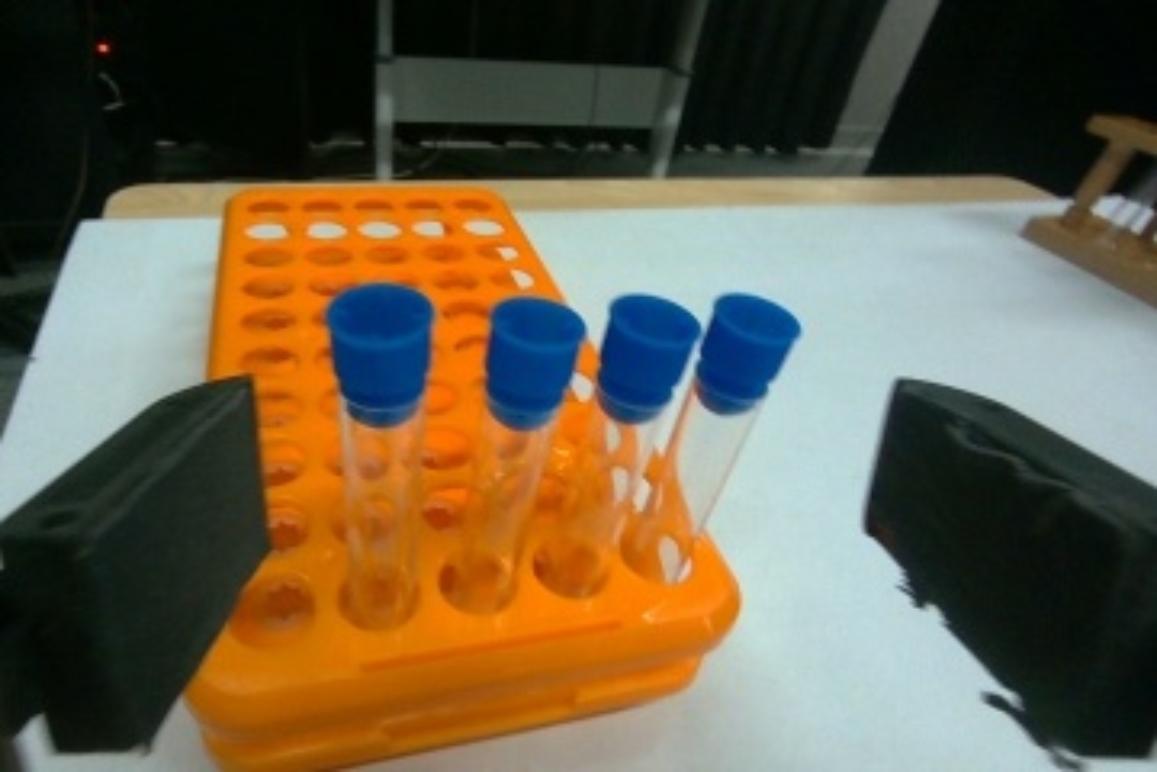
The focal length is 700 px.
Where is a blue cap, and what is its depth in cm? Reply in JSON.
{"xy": [380, 313], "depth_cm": 11.0}
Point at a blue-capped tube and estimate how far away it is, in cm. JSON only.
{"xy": [650, 329], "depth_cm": 12.3}
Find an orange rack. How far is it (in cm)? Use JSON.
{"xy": [319, 693], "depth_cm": 13.8}
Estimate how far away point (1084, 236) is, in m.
0.48
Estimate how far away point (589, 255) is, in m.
0.40
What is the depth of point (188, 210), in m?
0.43
